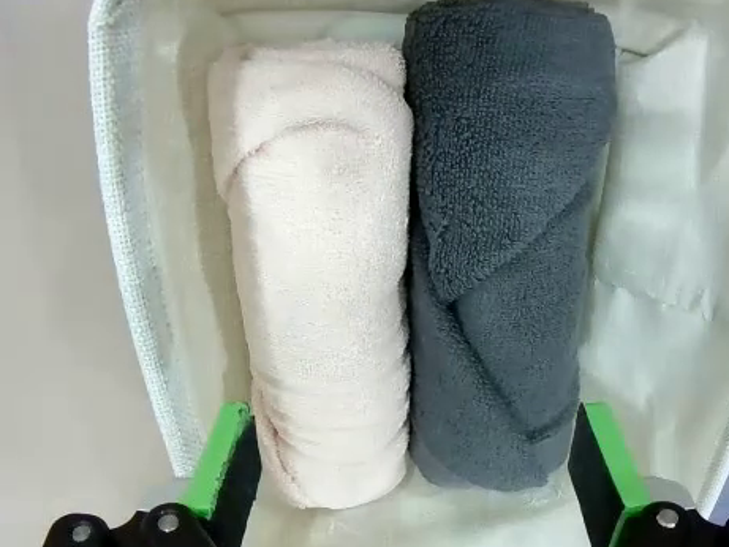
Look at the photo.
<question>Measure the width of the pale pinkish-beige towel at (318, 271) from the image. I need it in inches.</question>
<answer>2.4 in.</answer>
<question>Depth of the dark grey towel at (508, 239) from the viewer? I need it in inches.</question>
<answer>7.9 in.</answer>
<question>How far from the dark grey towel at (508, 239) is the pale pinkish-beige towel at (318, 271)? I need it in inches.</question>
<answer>2.6 in.</answer>
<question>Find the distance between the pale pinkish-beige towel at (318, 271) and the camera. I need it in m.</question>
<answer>0.190 m.</answer>
